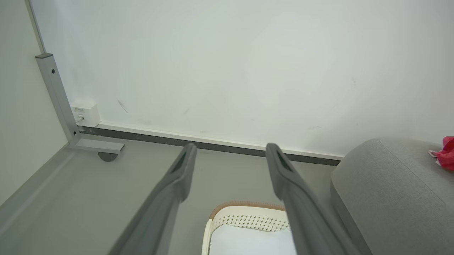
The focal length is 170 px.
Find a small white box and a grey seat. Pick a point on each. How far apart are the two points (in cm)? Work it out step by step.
Small white box: pixel (86, 113), depth ~ 67.5 cm
Grey seat: pixel (393, 188), depth ~ 43.7 cm
Offset in the image plane ~ 103.3 cm
Depth offset = 67.5 - 43.7 = 23.8 cm
Straight-line distance = sqrt(offset in the image plane**2 + depth offset**2) = sqrt(103.3**2 + 23.8**2) = 106.0 cm
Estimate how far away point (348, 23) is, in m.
0.550
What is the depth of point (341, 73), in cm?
64.3
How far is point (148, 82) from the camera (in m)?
0.657
